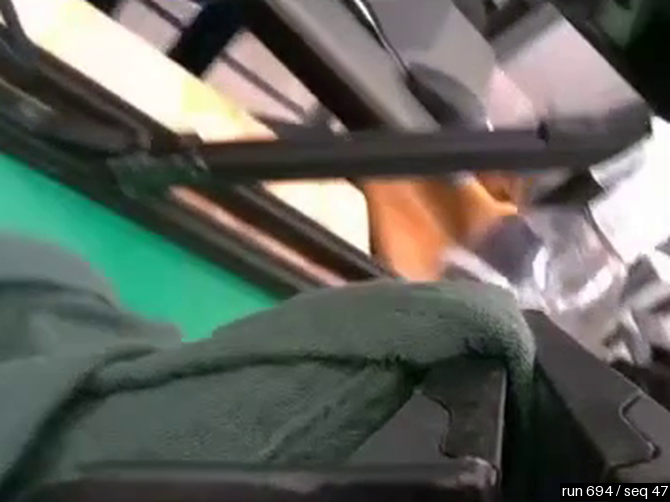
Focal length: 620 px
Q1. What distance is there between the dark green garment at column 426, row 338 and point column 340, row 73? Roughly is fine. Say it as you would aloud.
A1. nineteen inches

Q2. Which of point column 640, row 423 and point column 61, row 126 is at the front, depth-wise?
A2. point column 640, row 423

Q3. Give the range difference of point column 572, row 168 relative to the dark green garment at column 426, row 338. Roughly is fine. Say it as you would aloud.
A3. nine inches

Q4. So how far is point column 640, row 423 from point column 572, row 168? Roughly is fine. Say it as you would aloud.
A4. eleven inches

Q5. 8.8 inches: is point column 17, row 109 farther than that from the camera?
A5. yes

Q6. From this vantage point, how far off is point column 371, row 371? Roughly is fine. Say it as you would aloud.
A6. four inches

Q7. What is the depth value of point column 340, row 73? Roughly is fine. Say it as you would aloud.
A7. twenty-two inches

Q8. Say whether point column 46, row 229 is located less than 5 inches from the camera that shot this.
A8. no

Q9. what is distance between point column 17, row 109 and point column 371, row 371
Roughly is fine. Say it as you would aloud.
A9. twelve inches

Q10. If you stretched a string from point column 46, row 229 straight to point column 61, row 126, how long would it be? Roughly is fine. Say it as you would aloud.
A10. two inches

